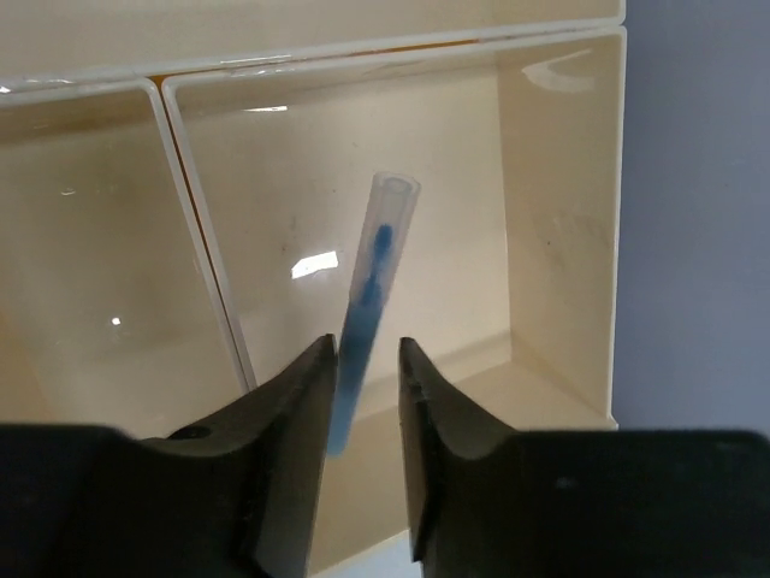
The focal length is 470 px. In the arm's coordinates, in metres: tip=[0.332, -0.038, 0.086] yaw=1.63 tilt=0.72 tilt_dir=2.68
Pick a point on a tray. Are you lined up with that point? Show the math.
Tray: pixel (610, 217)
Spot straight below the gripper: (307, 291)
Gap right in the image ~ 0.109 m
Gap up in the image ~ 0.036 m
Image right, in the arm's axes = (cos(yaw), sin(yaw)) = (cos(1.63), sin(1.63)) = (-0.059, 0.998)
Image up, in the arm's axes = (-sin(yaw), cos(yaw)) = (-0.998, -0.059)
Move = gap right * image right + gap up * image up = 0.109 * (-0.059, 0.998) + 0.036 * (-0.998, -0.059) = (-0.042, 0.107) m
New position = tip + move = (0.332, -0.038) + (-0.042, 0.107) = (0.290, 0.069) m
Length of the move = sqrt((-0.042)**2 + 0.107**2) = 0.115 m
Lined up (within 0.02 m)? 0.115 >= 0.02, so no
